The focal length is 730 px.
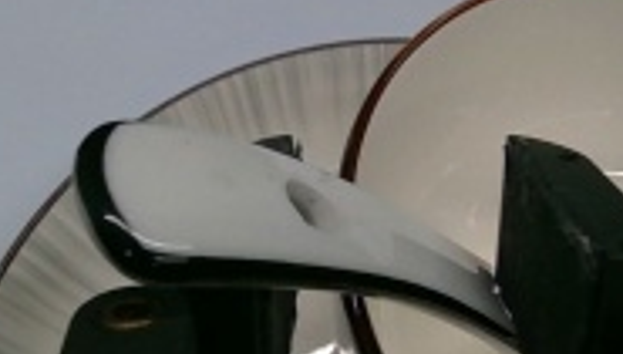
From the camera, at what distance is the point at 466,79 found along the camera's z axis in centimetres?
13.1

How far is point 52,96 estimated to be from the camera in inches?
8.07

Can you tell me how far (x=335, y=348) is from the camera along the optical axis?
16.0cm

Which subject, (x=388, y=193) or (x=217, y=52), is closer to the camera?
(x=388, y=193)

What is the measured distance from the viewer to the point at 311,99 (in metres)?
0.18

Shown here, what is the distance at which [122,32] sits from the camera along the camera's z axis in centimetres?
22.0

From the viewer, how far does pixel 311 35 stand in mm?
223

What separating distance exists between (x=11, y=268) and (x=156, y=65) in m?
0.09

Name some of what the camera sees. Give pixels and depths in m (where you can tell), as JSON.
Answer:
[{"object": "white ceramic spoon", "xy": [230, 214]}, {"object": "plate", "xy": [45, 284], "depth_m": 0.146}]

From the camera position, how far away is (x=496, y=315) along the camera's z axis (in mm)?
97

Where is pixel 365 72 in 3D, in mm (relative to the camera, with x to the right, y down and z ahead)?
(13, -25, 179)

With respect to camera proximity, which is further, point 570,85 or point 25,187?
point 25,187

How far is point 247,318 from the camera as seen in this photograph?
0.261ft

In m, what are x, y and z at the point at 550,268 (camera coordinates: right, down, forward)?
(0.028, 0.011, 0.085)

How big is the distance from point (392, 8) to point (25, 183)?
12.0cm

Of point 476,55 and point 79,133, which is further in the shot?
point 79,133

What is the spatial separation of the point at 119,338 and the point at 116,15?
17.1cm

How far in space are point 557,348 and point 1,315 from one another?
0.10 metres
